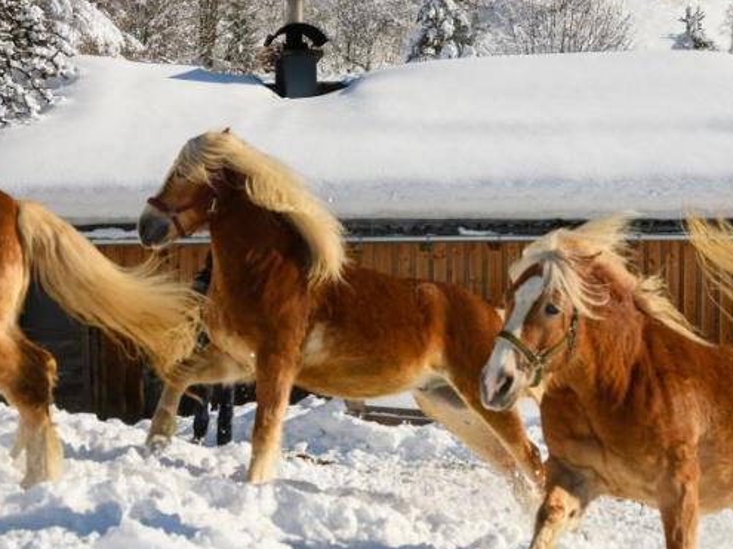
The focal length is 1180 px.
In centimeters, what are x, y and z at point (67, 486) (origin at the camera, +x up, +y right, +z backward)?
(-91, -129, -507)

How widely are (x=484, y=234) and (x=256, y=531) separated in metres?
10.6

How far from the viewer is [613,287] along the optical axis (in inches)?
194

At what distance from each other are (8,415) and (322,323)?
2.35 meters

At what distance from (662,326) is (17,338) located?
3.00 metres

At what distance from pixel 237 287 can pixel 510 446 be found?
72.7 inches

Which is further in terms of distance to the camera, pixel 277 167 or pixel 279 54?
pixel 279 54

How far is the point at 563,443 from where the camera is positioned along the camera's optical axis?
16.2ft

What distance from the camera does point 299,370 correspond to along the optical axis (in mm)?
6977

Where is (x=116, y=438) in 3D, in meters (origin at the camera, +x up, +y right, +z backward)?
(-1.07, -1.63, -7.70)

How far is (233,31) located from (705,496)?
40.4 m

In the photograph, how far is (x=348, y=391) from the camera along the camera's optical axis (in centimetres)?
707

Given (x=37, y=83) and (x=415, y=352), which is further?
(x=37, y=83)

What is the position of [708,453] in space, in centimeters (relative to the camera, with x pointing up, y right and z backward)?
(-76, 145, -500)

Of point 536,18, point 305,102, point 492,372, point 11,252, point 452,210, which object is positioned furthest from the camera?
point 536,18

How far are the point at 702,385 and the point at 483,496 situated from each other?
285 cm

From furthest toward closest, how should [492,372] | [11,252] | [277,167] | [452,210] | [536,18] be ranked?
[536,18], [452,210], [277,167], [11,252], [492,372]

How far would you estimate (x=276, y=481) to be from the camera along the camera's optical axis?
252 inches

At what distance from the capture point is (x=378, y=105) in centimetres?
1903

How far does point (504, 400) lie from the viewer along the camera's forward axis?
14.8 feet

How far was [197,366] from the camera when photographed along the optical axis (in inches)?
285

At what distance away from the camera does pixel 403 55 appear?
54.9 m

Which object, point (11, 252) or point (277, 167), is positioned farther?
point (277, 167)
